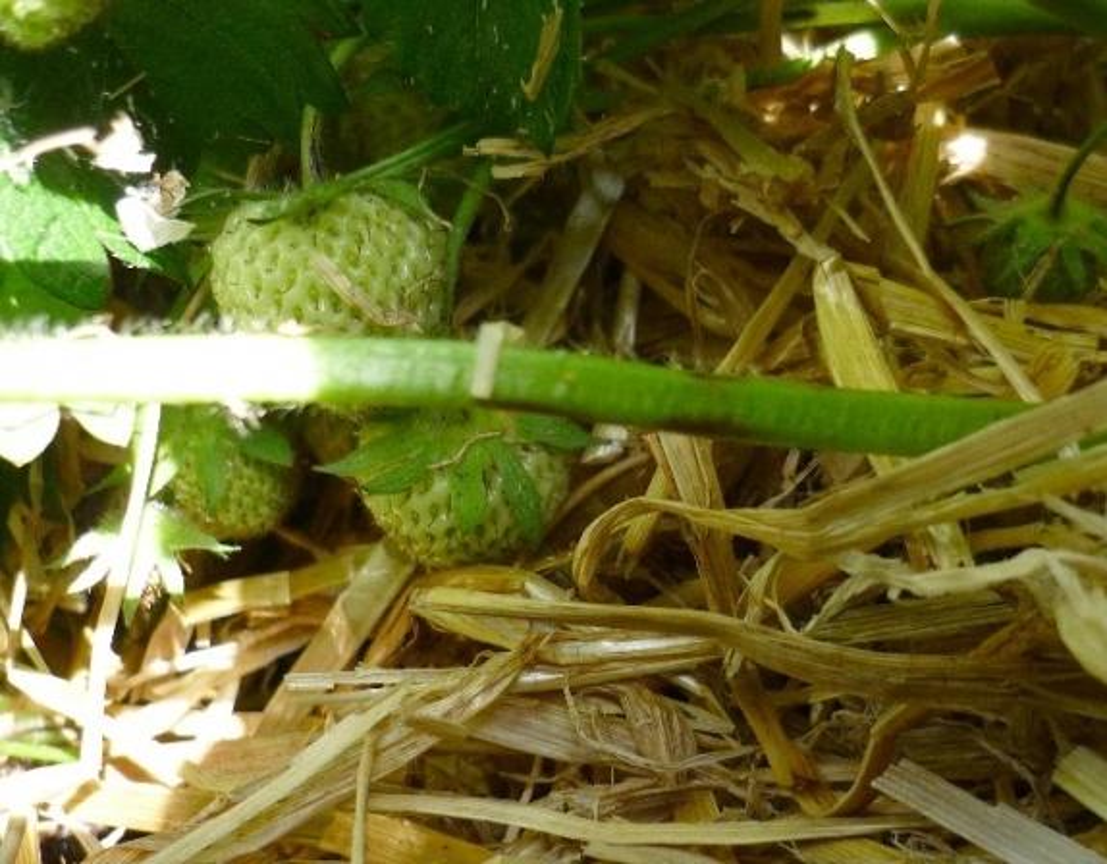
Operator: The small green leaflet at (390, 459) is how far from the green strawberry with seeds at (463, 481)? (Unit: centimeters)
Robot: 0.9 centimeters
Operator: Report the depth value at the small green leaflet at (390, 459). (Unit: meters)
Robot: 0.260 meters
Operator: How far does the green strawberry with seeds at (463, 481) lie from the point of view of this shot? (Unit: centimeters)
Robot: 26.0 centimeters
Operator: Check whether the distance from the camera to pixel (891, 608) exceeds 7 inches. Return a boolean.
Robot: true
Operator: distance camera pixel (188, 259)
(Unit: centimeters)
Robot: 27.3 centimeters
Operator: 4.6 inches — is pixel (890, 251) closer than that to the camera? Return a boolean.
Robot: false
